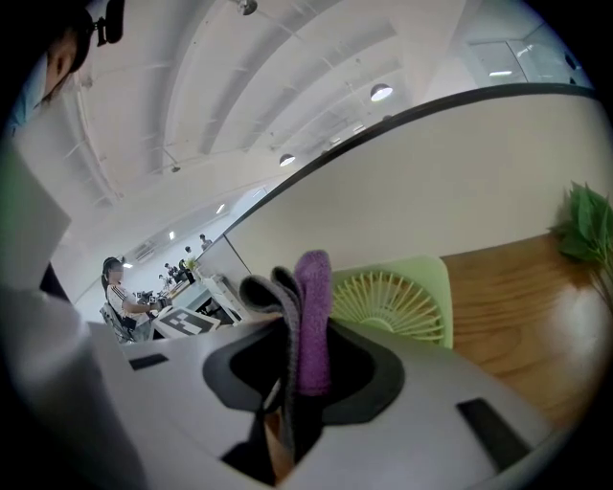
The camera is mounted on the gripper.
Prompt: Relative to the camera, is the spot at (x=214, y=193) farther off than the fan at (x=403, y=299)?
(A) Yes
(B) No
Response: (A) Yes

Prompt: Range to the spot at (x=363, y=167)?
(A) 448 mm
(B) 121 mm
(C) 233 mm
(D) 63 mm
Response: (C) 233 mm

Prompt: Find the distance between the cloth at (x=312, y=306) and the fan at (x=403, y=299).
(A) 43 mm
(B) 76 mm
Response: (B) 76 mm

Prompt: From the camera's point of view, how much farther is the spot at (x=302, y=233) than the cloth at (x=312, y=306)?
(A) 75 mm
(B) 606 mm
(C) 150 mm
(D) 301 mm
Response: (D) 301 mm

